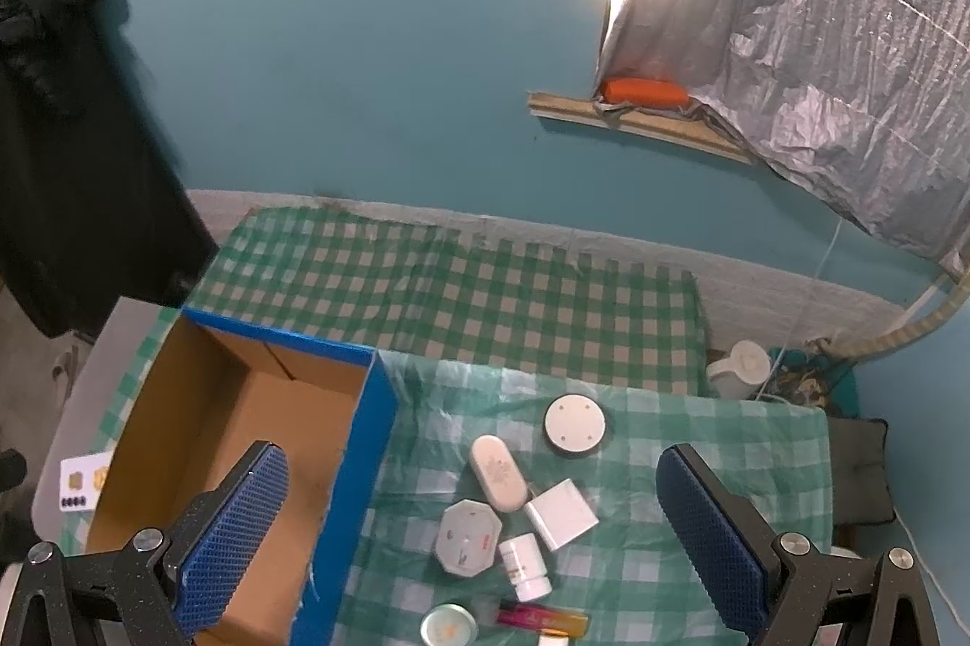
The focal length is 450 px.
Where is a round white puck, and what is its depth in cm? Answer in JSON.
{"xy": [572, 425], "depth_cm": 39.8}
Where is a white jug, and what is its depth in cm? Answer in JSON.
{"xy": [742, 370], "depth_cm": 92.5}
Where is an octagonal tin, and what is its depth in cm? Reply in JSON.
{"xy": [466, 536], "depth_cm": 35.2}
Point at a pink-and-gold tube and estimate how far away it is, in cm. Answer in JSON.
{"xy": [542, 620], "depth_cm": 31.5}
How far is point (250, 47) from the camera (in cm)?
68.4
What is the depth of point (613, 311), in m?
0.894
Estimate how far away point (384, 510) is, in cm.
38.3
